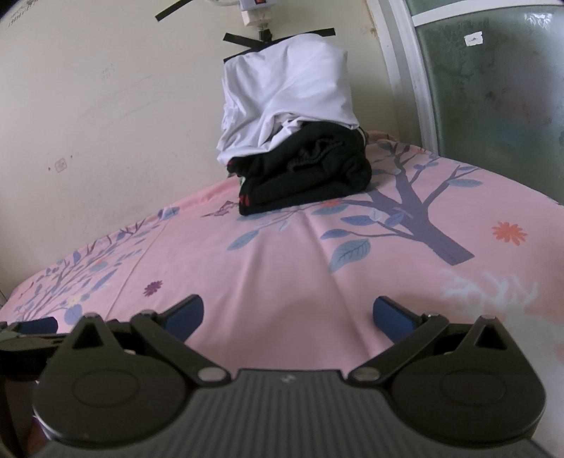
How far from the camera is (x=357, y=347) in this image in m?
0.126

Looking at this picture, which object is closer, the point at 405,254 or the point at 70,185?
the point at 405,254

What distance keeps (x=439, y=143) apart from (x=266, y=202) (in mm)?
373

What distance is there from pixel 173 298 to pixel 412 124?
1.711 feet

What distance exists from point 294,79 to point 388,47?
1.098 feet

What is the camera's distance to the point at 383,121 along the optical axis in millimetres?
495

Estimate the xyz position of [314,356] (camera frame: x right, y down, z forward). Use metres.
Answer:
(0.013, 0.064, 0.129)

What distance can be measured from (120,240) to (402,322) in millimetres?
500

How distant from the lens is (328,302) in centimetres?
16.2

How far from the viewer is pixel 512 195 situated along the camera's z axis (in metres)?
0.202

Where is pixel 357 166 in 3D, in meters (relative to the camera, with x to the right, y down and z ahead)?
(0.076, -0.078, 0.281)

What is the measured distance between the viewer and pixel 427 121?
1.400ft

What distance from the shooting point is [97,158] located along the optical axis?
14.66 inches

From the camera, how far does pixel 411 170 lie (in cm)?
31.6

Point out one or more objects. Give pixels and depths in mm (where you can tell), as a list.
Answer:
- crumpled white garment (289,98): 244 mm
- wall socket (255,5)
- frosted window (494,88)

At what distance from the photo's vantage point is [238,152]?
0.287 metres

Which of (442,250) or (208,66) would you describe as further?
(208,66)

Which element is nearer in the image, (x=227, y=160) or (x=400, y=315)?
(x=400, y=315)
